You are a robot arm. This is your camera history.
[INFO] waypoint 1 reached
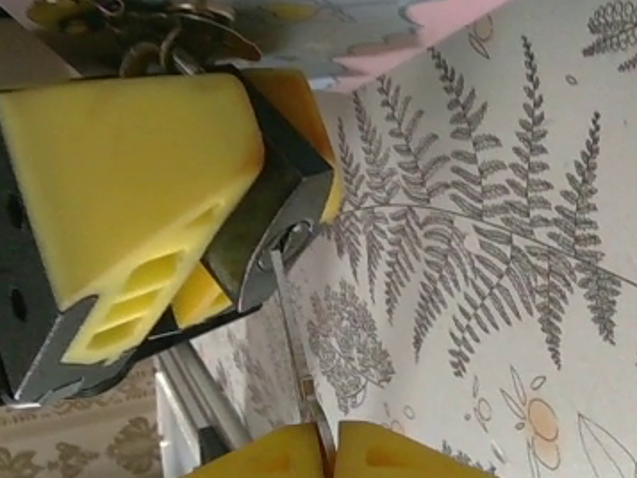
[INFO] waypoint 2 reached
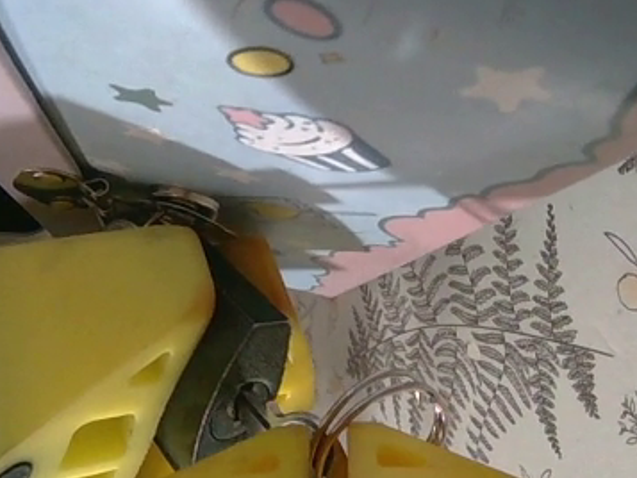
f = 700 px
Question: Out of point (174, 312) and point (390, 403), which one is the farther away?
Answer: Point (390, 403).

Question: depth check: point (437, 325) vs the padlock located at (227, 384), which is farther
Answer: Point (437, 325).

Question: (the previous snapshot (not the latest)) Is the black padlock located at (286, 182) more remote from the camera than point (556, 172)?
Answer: No.

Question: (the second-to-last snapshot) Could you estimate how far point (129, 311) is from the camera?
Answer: 0.119 m.

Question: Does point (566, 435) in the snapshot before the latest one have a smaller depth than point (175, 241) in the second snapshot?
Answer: No.

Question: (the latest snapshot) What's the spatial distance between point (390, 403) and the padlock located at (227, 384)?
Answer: 0.174 m.

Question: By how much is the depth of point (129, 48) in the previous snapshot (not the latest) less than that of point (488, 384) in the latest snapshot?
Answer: 0.079 m.

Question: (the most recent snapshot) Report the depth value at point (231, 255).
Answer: 0.110 m.

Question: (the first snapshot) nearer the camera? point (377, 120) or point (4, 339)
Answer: Point (4, 339).

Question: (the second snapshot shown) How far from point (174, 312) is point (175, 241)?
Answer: 0.011 m.

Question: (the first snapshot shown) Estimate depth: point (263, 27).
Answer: 0.121 m.

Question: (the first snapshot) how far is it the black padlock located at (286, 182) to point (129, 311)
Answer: 0.037 m.

